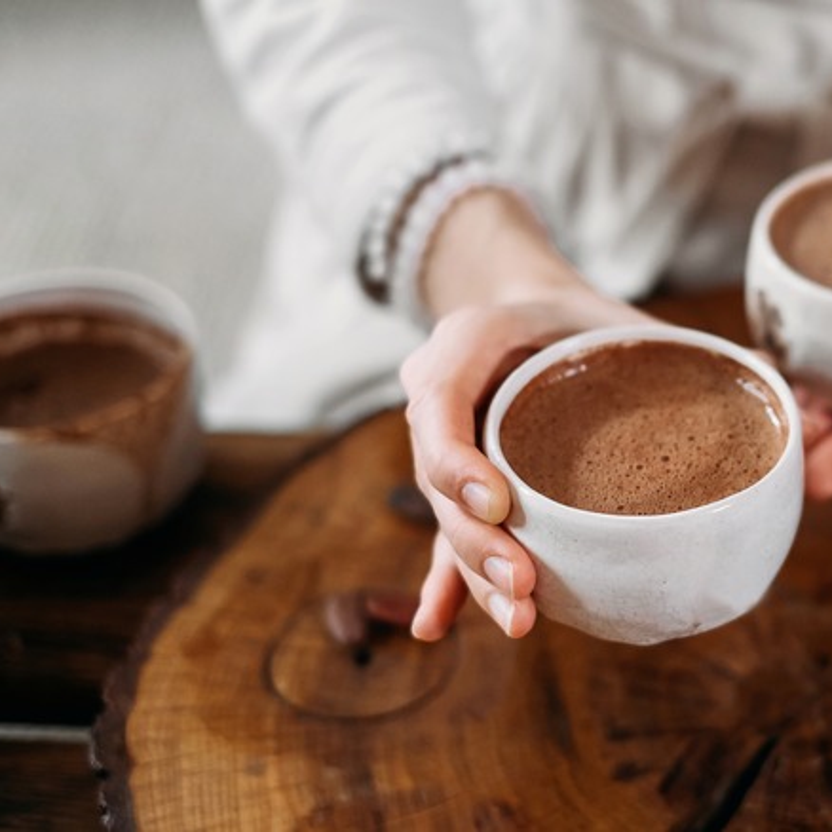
**Question:** How long is the cup rim at <635, 339>, measured along its longest visible side? Use a full sentence.
**Answer:** The real-world length of the cup rim at <635, 339> comes to approximately 9.2 cm.

**Question:** How far is the second white ceramic cup at <654, 546> located from the beaded bracelet at <428, 228>? Use a full sentence.
**Answer:** distance from the second white ceramic cup at <654, 546> to the beaded bracelet at <428, 228> is roughly 22.8 cm

**Question:** How far from the camera would you say the cup rim at <635, 339> is? Use a full sentence.
**Answer:** In camera coordinates, the cup rim at <635, 339> has a depth of 63.4 cm.

**Question:** Depth estimate for the beaded bracelet at <428, 228>, please. Use a full sentence.
**Answer:** Looking through the camera, the beaded bracelet at <428, 228> is about 75.0 cm away.

**Question:** Measure the width of the beaded bracelet at <428, 228> from the image. Tell me briefly.
**Answer:** Measured across, the beaded bracelet at <428, 228> comes to 6.0 cm.

